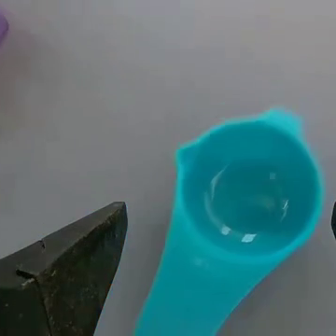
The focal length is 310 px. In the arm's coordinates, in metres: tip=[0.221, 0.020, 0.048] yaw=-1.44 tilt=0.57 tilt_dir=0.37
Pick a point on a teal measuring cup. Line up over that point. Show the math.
Teal measuring cup: pixel (252, 191)
Going straight down, the gripper lands at: (244, 224)
Error right in the image ≈ 0.004 m
Error up in the image ≈ 0.018 m
Image right, in the arm's axes = (cos(yaw), sin(yaw)) = (cos(-1.44), sin(-1.44)) = (0.130, -0.991)
Image up, in the arm's axes = (-sin(yaw), cos(yaw)) = (0.991, 0.130)
Move = error right × image right + error up × image up = 0.004 × (0.130, -0.991) + 0.018 × (0.991, 0.130) = (0.018, -0.002) m
Goal = tip + move = (0.221, 0.020) + (0.018, -0.002) = (0.239, 0.018) m
Distance to move = √(0.018² + (-0.002)²) = 0.018 m
Lined up before the move (within 0.02 m)? 0.018 < 0.02, so yes
